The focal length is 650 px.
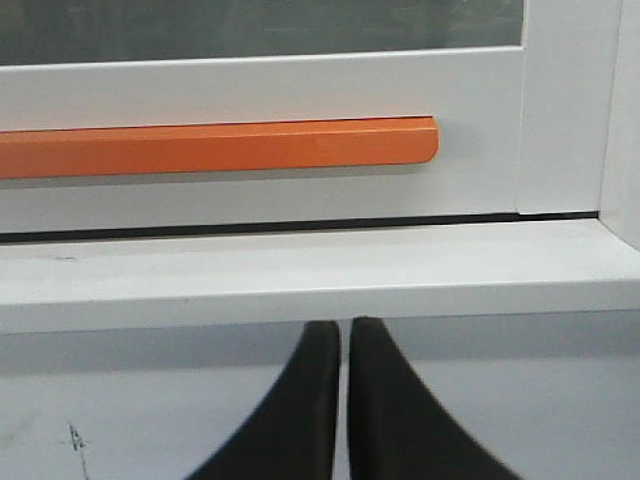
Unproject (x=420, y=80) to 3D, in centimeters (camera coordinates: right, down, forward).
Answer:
(6.2, -9.8, 39.1)

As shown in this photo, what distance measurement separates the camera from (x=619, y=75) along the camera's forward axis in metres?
0.386

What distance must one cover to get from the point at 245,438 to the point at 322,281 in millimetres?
301

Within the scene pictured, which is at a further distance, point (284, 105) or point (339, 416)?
point (284, 105)

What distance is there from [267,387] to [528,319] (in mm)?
165

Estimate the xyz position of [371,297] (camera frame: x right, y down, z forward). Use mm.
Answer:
(30, 34, 379)

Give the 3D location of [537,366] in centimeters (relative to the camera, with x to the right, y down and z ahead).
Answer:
(13.0, 7.6, 38.7)

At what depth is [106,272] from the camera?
0.394 meters

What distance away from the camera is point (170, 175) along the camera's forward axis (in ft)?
1.342

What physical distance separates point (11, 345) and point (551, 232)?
344 millimetres

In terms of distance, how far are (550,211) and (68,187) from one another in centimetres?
31.4

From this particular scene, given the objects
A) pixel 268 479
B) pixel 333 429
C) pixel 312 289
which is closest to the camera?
pixel 268 479

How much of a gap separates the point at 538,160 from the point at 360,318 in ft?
1.107

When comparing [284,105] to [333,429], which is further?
[284,105]

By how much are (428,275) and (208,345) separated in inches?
5.42

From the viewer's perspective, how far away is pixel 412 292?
37.8 centimetres

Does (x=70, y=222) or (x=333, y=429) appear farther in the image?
(x=70, y=222)

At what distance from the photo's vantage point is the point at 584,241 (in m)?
0.417

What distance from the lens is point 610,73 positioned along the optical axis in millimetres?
390

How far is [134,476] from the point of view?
1.414 feet

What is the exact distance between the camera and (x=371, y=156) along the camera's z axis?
0.391 meters

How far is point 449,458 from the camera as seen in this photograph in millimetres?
75

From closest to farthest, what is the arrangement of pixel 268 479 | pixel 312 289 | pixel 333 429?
pixel 268 479 < pixel 333 429 < pixel 312 289
